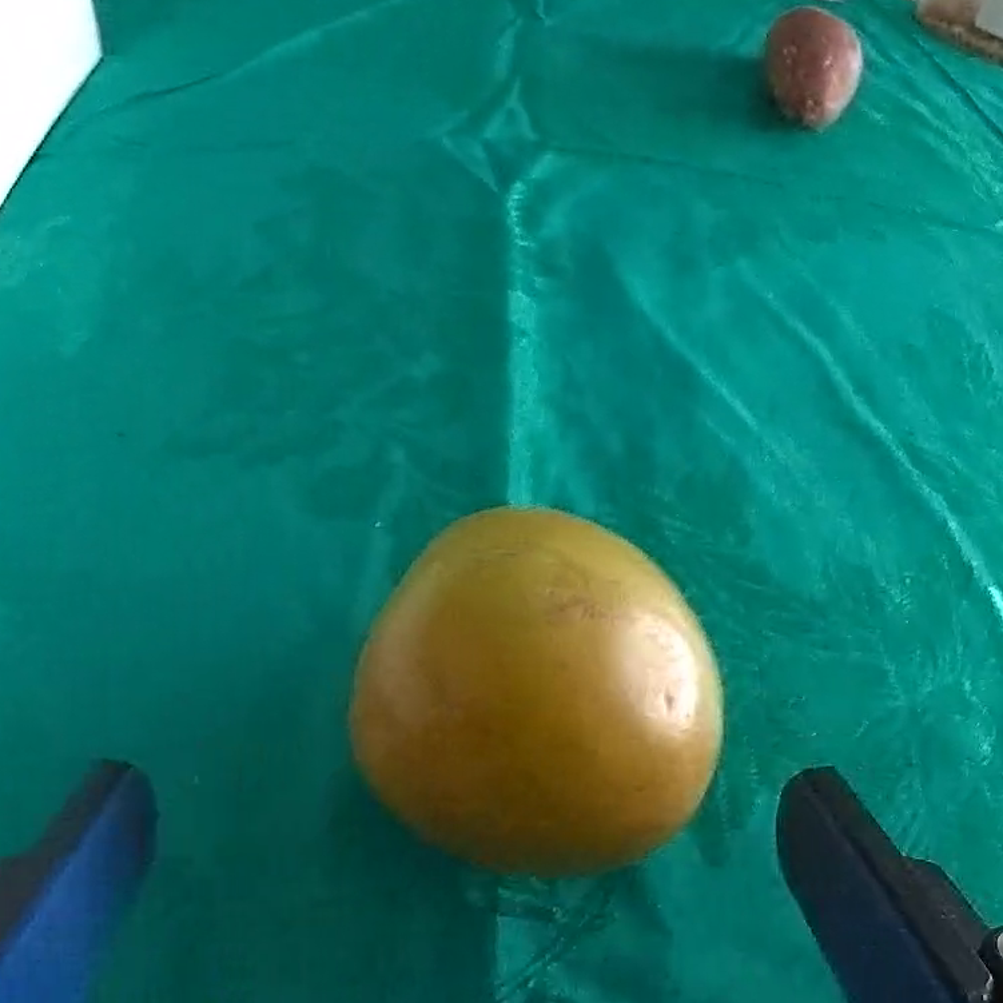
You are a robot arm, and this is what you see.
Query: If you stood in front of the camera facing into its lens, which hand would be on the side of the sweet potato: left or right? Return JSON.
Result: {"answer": "left"}
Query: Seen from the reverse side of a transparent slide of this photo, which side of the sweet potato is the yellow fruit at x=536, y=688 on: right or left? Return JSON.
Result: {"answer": "right"}
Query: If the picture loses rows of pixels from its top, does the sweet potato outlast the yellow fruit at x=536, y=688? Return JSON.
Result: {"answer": "no"}
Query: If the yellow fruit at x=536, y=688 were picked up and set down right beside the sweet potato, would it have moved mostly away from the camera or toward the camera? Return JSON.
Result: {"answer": "away from the camera"}
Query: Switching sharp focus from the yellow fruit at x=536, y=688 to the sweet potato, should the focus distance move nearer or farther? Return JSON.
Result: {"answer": "farther"}
